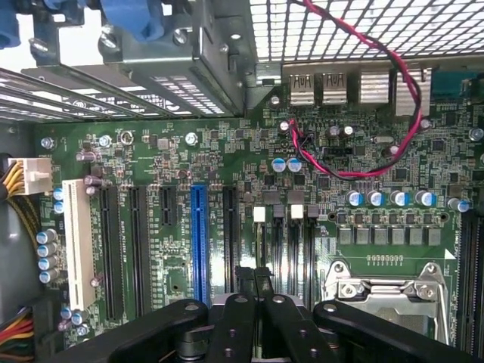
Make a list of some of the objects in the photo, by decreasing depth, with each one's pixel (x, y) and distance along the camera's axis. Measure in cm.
blue silver capacitor: [50, 235], 20.2 cm
black RAM slot: [111, 245], 20.1 cm
black expansion slot: [141, 255], 20.0 cm
green motherboard: [178, 205], 19.6 cm
blue silver capacitor: [58, 206], 19.6 cm
black RAM slot: [231, 212], 19.0 cm
white PCI slot: [76, 203], 18.9 cm
black RAM slot: [167, 194], 18.8 cm
white power connector: [37, 172], 18.7 cm
blue expansion slot: [199, 195], 18.6 cm
black expansion slot: [470, 339], 18.2 cm
blue silver capacitor: [278, 165], 17.9 cm
blue silver capacitor: [294, 165], 17.7 cm
blue silver capacitor: [355, 198], 17.7 cm
blue silver capacitor: [374, 198], 17.6 cm
blue silver capacitor: [399, 198], 17.5 cm
blue silver capacitor: [424, 198], 17.3 cm
blue silver capacitor: [460, 206], 17.1 cm
blue plastic part: [143, 19], 7.0 cm

